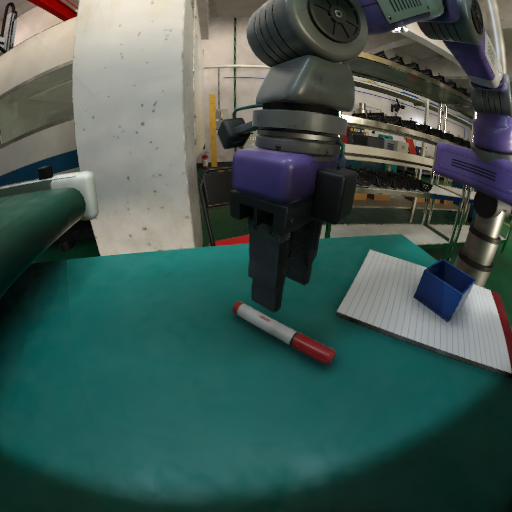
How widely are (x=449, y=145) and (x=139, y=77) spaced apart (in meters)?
1.161

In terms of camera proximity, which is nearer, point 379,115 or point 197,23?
point 379,115

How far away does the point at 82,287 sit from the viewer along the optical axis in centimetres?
33.8

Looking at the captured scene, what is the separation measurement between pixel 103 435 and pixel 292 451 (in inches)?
6.66

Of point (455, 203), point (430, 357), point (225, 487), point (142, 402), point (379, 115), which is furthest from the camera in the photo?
point (455, 203)

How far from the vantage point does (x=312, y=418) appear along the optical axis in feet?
0.581

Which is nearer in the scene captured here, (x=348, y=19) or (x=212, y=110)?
(x=348, y=19)

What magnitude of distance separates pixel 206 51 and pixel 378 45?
183.98 inches

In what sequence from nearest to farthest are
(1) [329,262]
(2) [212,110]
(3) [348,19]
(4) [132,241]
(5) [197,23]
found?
1. (3) [348,19]
2. (1) [329,262]
3. (4) [132,241]
4. (5) [197,23]
5. (2) [212,110]

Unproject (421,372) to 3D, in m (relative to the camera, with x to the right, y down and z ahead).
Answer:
(0.186, 0.131, 0.203)

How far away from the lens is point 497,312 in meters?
0.250

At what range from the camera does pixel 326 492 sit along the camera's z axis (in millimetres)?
114

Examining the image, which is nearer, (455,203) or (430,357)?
(430,357)

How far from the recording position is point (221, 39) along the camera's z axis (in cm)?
444.5

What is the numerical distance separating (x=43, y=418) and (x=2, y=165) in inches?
110.09

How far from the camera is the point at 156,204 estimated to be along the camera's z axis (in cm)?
104.4

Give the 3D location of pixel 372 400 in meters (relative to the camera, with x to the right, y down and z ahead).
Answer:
(0.113, 0.140, 0.186)

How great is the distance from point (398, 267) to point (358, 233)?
1606 mm

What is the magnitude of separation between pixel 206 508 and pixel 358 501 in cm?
11.5

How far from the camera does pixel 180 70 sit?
768 mm

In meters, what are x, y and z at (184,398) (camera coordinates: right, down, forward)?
(-0.068, 0.135, 0.194)

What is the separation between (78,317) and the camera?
27.6 cm

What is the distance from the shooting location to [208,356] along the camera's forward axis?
0.793 feet
